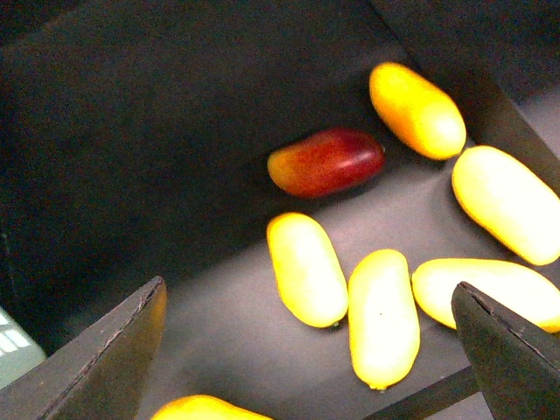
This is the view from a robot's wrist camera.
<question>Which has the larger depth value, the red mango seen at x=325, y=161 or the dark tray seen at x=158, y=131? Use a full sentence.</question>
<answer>Seen from the camera, of the red mango seen at x=325, y=161 and the dark tray seen at x=158, y=131 the further one is the dark tray.</answer>
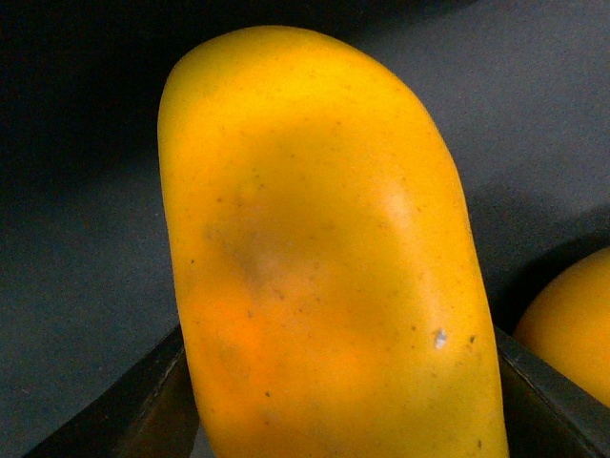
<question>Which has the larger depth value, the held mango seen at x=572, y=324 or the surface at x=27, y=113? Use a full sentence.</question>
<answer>Seen from the camera, of the held mango seen at x=572, y=324 and the surface at x=27, y=113 the further one is the surface at x=27, y=113.</answer>
